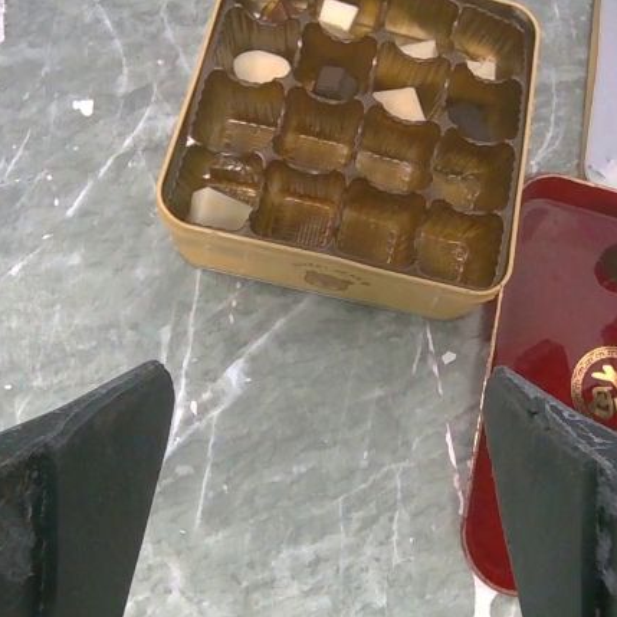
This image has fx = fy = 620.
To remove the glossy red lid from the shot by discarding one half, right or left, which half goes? Right
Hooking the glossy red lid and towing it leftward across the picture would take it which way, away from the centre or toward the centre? Toward the centre
